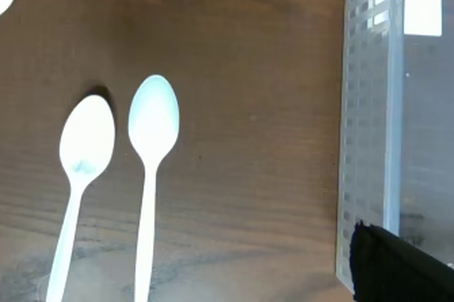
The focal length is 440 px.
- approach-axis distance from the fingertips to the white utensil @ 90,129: 20 cm
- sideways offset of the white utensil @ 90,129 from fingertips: left 5 cm
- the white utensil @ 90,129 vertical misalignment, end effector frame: down 9 cm
